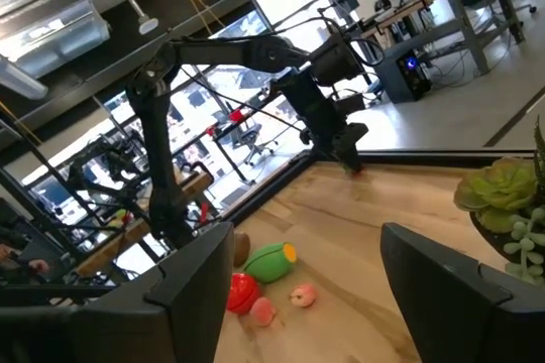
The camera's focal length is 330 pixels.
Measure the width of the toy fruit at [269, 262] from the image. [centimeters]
My estimate is 4.5 centimeters.
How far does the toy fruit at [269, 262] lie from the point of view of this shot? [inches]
Roughly 18.1 inches from the viewpoint.
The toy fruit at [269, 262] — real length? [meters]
Estimated 0.074 meters.
